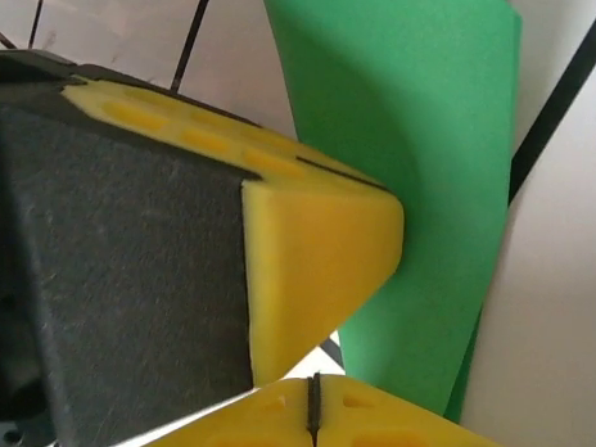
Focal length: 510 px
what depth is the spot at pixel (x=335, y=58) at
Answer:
Approximately 0.112 m
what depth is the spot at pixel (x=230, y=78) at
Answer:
Approximately 0.137 m
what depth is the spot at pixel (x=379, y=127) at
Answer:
Approximately 0.107 m
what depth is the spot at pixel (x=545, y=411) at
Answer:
Approximately 0.089 m
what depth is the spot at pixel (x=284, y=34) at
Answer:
Approximately 0.123 m
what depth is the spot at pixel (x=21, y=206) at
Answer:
Approximately 0.063 m
